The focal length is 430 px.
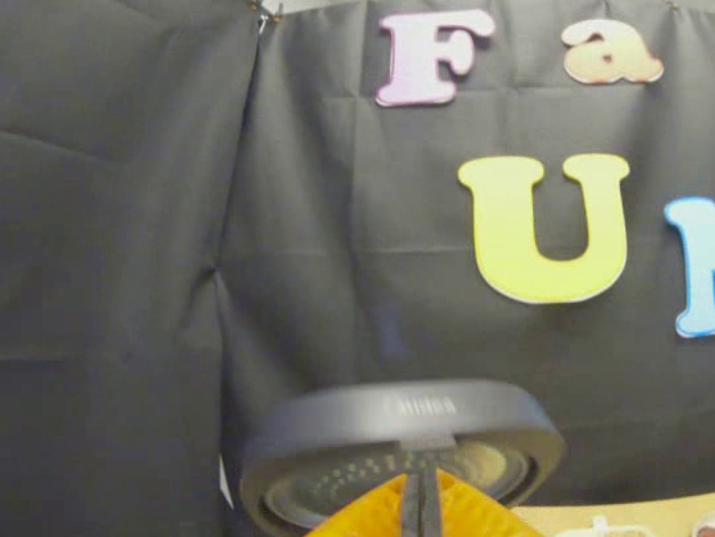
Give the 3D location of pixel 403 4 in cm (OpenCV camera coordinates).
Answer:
(10.1, -87.9, 101.4)

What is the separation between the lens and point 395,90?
3.057ft

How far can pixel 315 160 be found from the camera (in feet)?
3.119

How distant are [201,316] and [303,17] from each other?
1013 mm

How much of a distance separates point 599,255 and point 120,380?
3.086 feet

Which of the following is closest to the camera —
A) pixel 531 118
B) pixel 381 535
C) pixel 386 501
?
pixel 381 535

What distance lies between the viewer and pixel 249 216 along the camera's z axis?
94.7 cm

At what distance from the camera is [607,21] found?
80.5cm

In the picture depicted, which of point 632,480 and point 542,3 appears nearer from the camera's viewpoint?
point 632,480

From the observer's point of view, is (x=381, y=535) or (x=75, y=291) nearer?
(x=381, y=535)

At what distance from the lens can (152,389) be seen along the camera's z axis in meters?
0.734

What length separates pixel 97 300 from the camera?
66.7 centimetres

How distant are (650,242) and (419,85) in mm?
664

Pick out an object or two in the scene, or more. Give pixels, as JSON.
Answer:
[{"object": "raised lid", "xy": [403, 442]}]

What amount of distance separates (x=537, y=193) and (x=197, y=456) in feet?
3.092

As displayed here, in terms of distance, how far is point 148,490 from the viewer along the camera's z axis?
65.0 cm

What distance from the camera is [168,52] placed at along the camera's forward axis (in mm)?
824

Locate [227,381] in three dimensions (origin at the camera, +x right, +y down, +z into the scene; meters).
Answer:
(-0.294, 0.281, 0.879)
